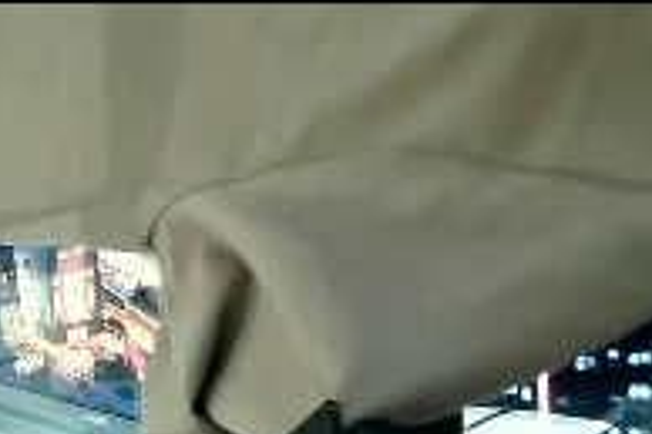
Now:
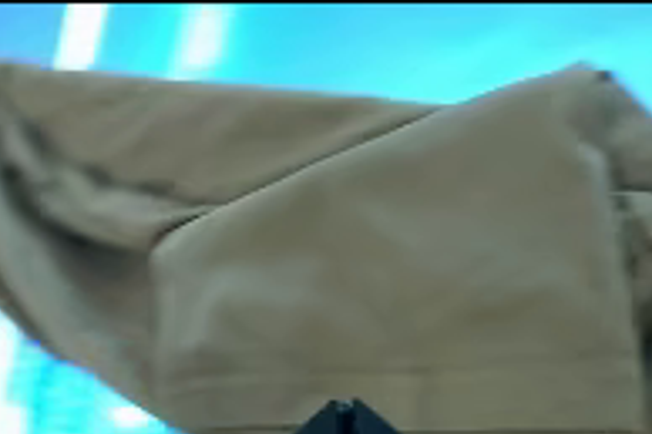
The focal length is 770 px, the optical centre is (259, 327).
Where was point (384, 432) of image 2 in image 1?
on the gripper
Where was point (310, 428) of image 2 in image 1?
on the gripper
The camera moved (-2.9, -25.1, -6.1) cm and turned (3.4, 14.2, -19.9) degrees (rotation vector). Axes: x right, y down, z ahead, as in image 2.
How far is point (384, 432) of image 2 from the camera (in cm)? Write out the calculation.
Match in image 1: it moves with the camera, so can't triangulate
Depth by eye ~ 14.7 cm
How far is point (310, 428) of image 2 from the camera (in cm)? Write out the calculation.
Match in image 1: it moves with the camera, so can't triangulate
Depth by eye ~ 14.8 cm
